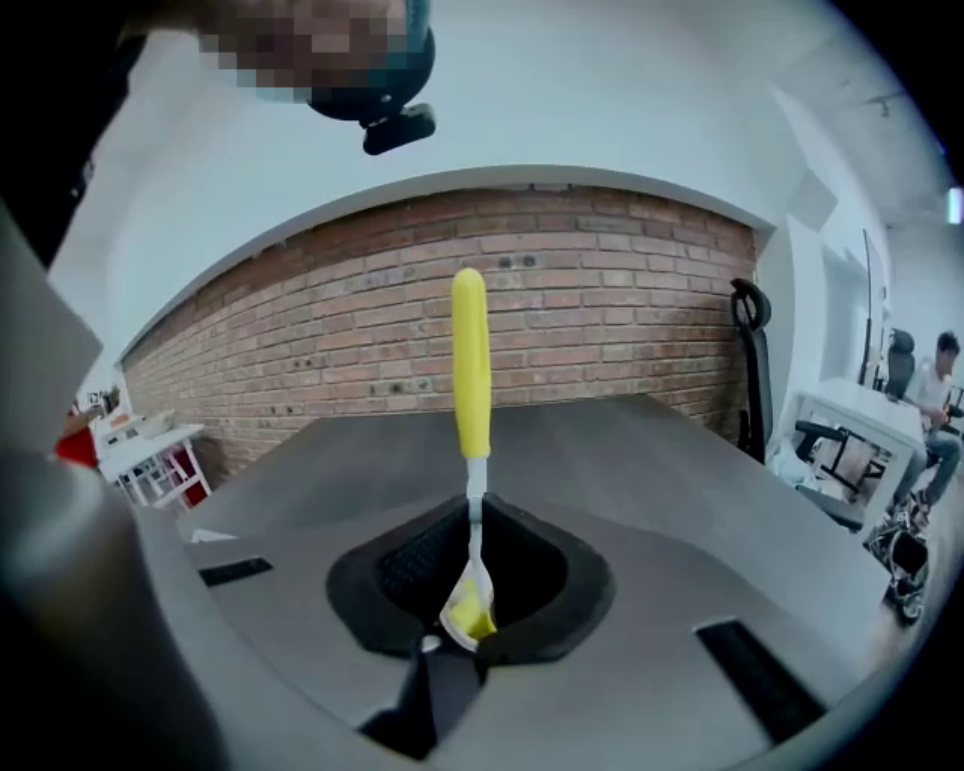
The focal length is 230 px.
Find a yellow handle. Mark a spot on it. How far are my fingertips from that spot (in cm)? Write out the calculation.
Where the fingertips would meet: at (467, 488), depth ≈ 10.7 cm
Yellow handle: at (470, 326), depth ≈ 9.6 cm
Ahead = object depth - fingertip depth = 9.6 - 10.7 = -1.1 cm
Right of the fingertips ≈ 0.2 cm
Down from the fingertips ≈ -7.7 cm
Total distance = √(ahead² + right² + down²) = √((-1.1)² + 0.2² + (-7.7)²) = 7.8 cm
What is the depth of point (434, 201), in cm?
56.8
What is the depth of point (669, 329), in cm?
63.5
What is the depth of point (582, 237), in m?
0.582
